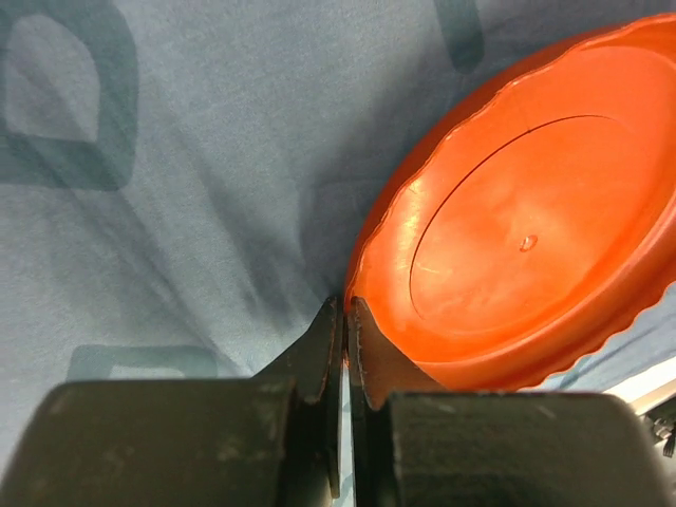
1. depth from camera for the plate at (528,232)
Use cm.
15.9
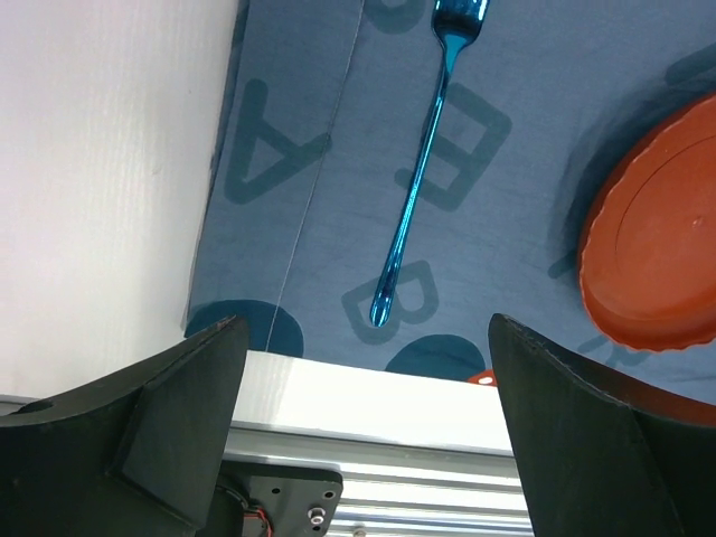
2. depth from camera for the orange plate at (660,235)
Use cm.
26.4
